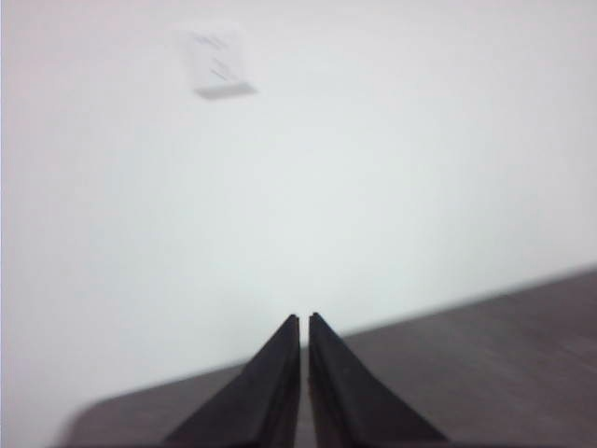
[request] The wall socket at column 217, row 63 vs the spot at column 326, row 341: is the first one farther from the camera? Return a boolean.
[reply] True
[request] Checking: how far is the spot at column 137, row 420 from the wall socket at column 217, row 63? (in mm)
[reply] 571 millimeters.
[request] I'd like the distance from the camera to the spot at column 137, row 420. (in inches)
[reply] 26.7 inches.
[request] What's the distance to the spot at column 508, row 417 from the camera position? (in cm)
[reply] 57.7 centimeters.
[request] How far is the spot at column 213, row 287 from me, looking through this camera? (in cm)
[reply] 71.9 centimeters.
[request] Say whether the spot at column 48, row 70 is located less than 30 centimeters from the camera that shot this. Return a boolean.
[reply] False
